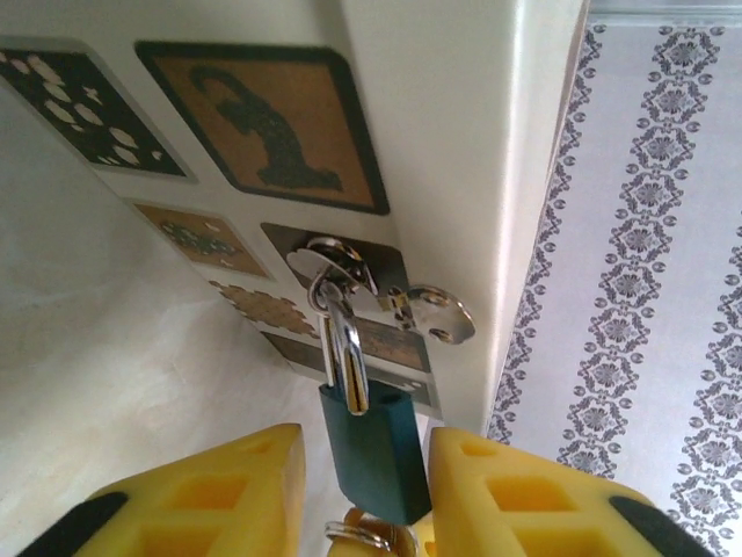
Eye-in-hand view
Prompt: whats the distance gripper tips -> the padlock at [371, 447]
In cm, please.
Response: Around 0.6 cm, I'd say.

